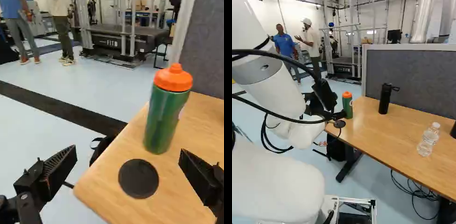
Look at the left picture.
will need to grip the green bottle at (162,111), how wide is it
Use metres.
The green bottle at (162,111): about 0.062 metres.
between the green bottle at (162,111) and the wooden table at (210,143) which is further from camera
It would be the wooden table.
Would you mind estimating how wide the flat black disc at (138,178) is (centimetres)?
About 8.9 centimetres, judging by the image.
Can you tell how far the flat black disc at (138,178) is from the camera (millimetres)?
Looks like 290 millimetres.
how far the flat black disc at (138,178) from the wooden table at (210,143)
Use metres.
It's about 0.242 metres.
